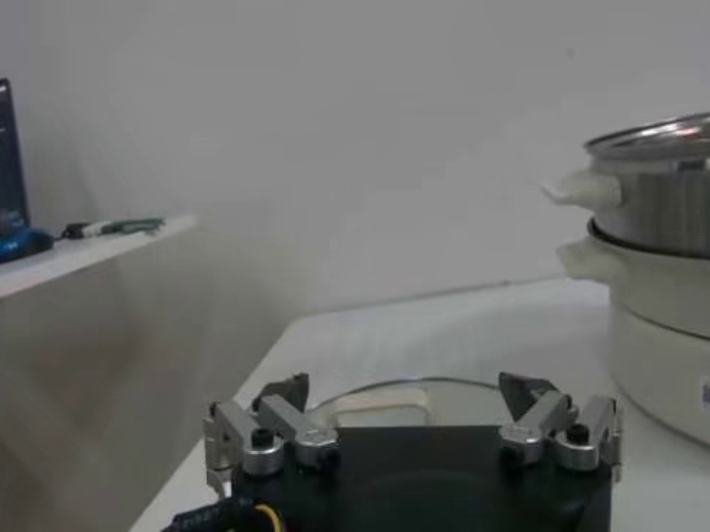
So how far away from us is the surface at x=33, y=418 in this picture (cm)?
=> 99.1 centimetres.
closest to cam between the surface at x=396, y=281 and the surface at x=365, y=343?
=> The surface at x=365, y=343.
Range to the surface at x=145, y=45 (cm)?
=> 76.2 centimetres.
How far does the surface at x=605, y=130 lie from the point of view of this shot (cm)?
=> 67.2 centimetres.
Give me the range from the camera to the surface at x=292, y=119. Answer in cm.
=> 75.0 centimetres.
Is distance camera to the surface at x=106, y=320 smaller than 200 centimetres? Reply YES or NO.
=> YES.
